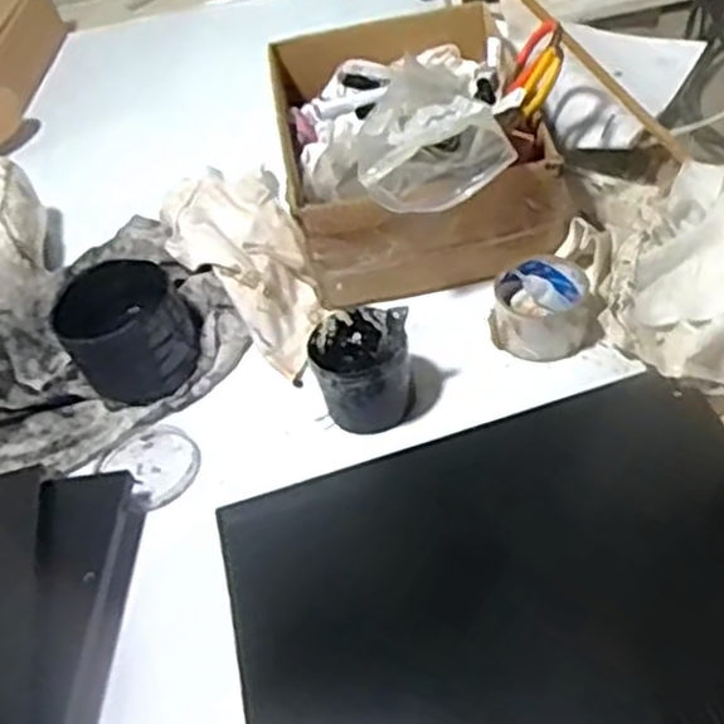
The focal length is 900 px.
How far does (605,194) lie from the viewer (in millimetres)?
973

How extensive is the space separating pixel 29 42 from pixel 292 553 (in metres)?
0.966

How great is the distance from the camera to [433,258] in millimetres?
869

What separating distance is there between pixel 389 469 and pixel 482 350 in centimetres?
16.8

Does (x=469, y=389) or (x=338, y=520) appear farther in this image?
(x=469, y=389)

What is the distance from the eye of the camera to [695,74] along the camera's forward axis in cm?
99.8

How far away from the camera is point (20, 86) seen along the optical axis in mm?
1333

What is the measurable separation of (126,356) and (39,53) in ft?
2.475

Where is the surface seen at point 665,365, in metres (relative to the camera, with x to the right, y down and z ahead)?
(0.260, 0.003, 0.739)

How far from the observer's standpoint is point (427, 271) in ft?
2.888

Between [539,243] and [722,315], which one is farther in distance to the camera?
[539,243]

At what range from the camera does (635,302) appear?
2.460ft

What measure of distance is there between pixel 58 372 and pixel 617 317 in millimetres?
519

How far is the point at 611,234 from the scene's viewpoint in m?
0.854

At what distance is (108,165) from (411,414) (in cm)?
74.8

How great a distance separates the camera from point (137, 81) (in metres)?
1.381

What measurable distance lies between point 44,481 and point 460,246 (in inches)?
16.11

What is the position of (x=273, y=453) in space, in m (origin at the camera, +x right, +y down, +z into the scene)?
(-0.071, 0.079, 0.797)

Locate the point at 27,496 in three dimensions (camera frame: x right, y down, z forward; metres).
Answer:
(-0.257, 0.106, 0.766)

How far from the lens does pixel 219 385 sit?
86.6 cm
